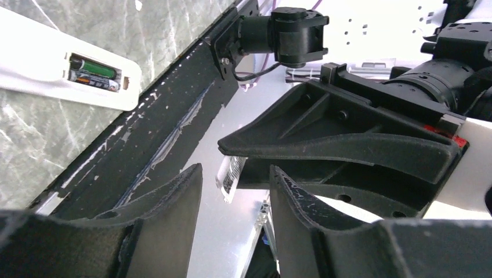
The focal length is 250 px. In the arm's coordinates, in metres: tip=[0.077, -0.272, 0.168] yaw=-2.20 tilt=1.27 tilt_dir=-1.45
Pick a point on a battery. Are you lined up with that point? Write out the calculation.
Battery: pixel (80, 77)
Spot straight below the gripper: (226, 168)
Offset right in the picture: about 0.003 m
Offset up in the picture: about 0.057 m
Picture right, in the arm's axes = (cos(yaw), sin(yaw)) = (cos(-2.20), sin(-2.20)) = (-0.589, -0.808)
Picture up, in the arm's axes = (-sin(yaw), cos(yaw)) = (0.808, -0.589)
Move = offset right * picture right + offset up * picture up = 0.003 * (-0.589, -0.808) + 0.057 * (0.808, -0.589) = (0.044, -0.036) m
Goal = tip + move = (0.077, -0.272) + (0.044, -0.036) = (0.121, -0.308) m
Distance to move = sqrt(0.044^2 + (-0.036)^2) = 0.057 m
Lined up (within 0.02 m)? 0.057 >= 0.02, so no
